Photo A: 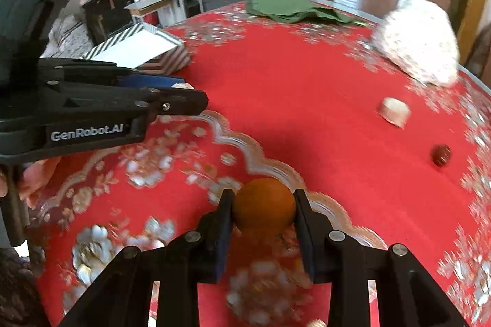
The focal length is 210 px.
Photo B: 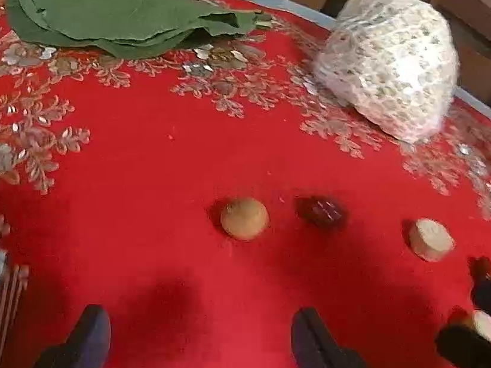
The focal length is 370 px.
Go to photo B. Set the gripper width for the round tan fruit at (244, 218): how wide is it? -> About 26 millimeters.
